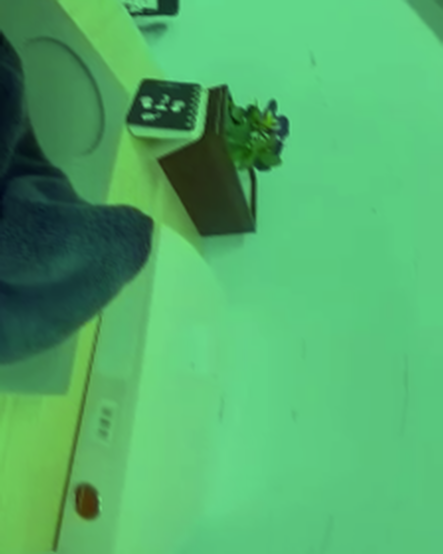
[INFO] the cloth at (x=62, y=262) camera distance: 0.09 m
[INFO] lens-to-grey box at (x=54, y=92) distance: 0.14 m
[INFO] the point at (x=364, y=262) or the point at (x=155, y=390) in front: The point at (x=155, y=390)
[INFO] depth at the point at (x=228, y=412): 0.42 m
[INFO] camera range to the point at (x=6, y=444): 0.15 m
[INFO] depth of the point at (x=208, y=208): 0.46 m
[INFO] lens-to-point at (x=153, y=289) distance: 0.24 m
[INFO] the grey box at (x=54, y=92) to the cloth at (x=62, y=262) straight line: 0.13 m
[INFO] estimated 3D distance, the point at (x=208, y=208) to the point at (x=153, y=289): 0.25 m
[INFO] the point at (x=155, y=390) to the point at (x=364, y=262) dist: 0.37 m
